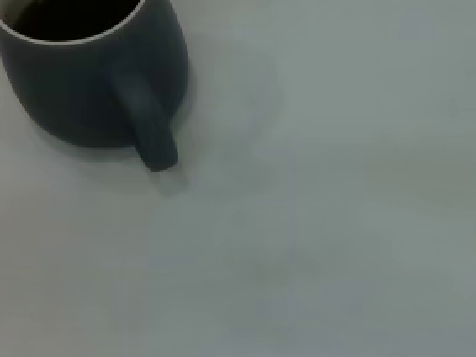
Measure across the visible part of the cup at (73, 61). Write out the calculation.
Actual size ≈ 9.2 cm
Edges: (12, 84), (178, 24)
Size in the image = sqrt((178 - 12)^2 + (84 - 24)^2) = 177 px
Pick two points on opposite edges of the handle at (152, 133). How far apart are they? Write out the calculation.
Actual size ≈ 5.5 cm
Edges: (128, 73), (166, 168)
Size in the image = sqrt((166 - 128)^2 + (168 - 73)^2) = 102 px
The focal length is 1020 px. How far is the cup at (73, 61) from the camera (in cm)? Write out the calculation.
Depth = focal length * actual size / size in the image = 1020 * 9.2 / 177 = 53.0 cm
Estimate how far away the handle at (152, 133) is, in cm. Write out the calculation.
Depth = focal length * actual size / size in the image = 1020 * 5.5 / 102 = 55.0 cm
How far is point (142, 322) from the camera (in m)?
0.52
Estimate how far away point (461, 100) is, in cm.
58.7
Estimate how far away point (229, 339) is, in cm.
51.4
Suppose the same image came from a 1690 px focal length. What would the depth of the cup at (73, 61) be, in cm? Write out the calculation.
Depth = focal length * actual size / size in the image = 1690 * 9.2 / 177 = 87.8 cm
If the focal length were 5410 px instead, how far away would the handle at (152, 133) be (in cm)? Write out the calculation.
Depth = focal length * actual size / size in the image = 5410 * 5.5 / 102 = 291.7 cm
